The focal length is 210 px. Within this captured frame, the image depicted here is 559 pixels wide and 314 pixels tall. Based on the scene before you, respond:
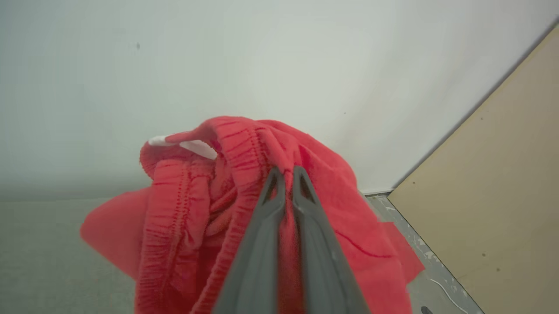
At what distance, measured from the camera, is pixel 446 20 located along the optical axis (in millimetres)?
570

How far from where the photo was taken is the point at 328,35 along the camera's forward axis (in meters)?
0.480

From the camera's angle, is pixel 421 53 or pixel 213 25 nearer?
pixel 213 25

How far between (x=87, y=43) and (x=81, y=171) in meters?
0.270

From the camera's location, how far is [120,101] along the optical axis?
15.55 inches

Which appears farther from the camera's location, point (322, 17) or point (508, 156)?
point (508, 156)

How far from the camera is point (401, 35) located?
555 millimetres

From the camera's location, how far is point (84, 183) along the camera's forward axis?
458mm

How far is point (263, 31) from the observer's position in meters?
0.434

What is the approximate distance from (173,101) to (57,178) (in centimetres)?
29.4

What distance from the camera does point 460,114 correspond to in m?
0.912

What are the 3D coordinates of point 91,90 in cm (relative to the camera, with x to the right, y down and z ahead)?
(-34.0, -13.5, 36.1)

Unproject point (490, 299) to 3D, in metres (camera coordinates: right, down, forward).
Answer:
(0.844, 0.541, 0.794)

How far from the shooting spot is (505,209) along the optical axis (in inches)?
30.38

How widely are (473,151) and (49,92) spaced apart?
1334 mm

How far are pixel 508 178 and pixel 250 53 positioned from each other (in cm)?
103.0

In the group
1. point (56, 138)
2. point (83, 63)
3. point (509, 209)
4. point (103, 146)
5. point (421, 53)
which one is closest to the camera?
point (83, 63)
